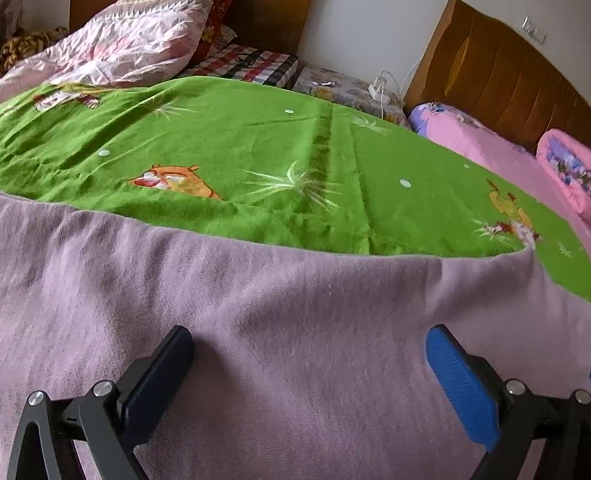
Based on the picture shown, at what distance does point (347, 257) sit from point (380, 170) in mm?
155

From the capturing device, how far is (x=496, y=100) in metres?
1.036

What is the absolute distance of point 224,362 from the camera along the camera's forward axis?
4.01 inches

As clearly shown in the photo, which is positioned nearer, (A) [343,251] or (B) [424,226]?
(A) [343,251]

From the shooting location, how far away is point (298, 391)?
0.099 metres

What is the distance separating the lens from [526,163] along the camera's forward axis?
94.5 cm

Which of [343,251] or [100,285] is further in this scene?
[343,251]

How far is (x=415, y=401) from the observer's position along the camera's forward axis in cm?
10.4

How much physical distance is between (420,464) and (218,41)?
4.504 ft

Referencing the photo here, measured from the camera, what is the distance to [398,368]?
114 millimetres

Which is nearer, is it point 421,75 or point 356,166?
point 356,166

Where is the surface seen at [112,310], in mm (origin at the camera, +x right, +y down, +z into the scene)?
(-79, 29, 101)

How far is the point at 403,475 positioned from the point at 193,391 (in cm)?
9.4

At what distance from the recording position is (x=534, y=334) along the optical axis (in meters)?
0.160

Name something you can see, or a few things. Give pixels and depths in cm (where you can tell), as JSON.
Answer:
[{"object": "green cartoon-print sheet", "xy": [243, 155], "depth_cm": 22.7}, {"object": "pink quilt", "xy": [582, 177]}]

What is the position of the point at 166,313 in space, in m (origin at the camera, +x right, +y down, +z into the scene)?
(-0.055, 0.030, 0.109)

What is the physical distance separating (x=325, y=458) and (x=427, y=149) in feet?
1.233

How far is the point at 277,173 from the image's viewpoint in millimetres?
218
